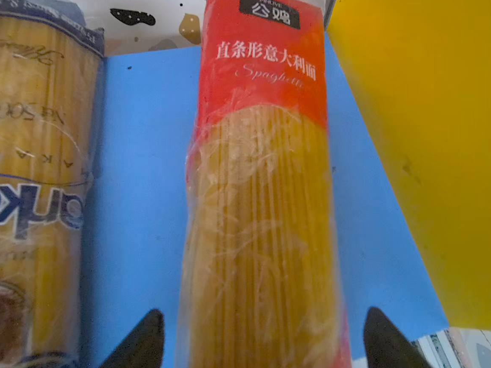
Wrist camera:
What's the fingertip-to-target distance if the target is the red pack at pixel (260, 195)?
About 51 mm.
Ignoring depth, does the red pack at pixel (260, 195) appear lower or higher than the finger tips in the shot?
Higher.
